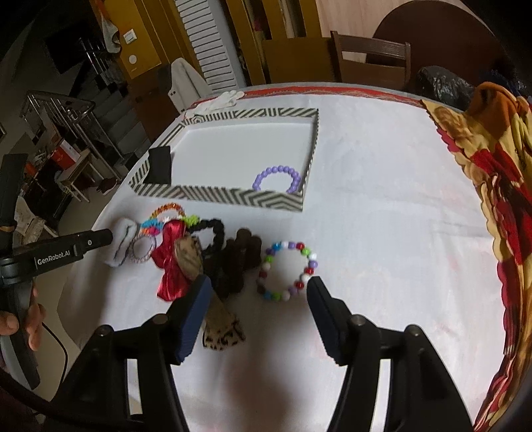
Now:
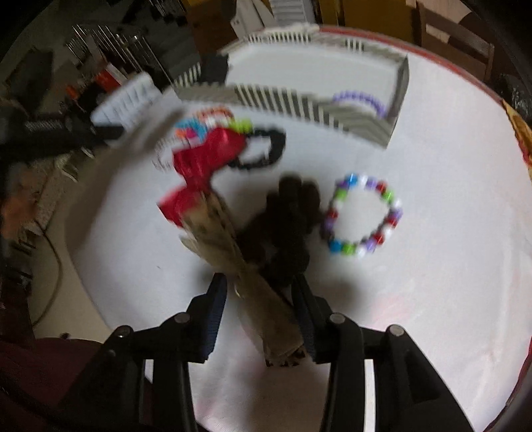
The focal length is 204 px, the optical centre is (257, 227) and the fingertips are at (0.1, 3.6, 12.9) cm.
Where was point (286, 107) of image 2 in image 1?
[220, 198]
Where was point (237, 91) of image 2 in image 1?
[182, 190]
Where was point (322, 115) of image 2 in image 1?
[248, 200]
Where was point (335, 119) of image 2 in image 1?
[258, 200]
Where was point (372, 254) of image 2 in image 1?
[297, 296]
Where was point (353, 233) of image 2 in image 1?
[280, 284]
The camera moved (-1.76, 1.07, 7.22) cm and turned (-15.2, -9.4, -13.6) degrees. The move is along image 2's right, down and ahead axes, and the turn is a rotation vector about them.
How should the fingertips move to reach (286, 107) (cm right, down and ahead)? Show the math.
Same point in image 1: (220, 198)
Lens distortion: too large to triangulate
Estimated depth ~ 18.9 cm
Right of the camera ~ 3.1 cm
Down from the camera ~ -12.8 cm
Offset = (right, down, depth) - fingertips = (3.1, -12.8, 18.9) - (0.1, 3.6, 12.9) = (3.0, -16.4, 6.0) cm
Between the fingers? no
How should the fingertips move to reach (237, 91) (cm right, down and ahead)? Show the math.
Same point in image 1: (182, 190)
Lens distortion: too large to triangulate
Estimated depth ~ 20.3 cm
Right of the camera ~ -2.3 cm
Down from the camera ~ -16.1 cm
Offset = (right, down, depth) - fingertips = (-2.3, -16.1, 20.3) - (0.1, 3.6, 12.9) = (-2.4, -19.7, 7.4) cm
Between the fingers? no
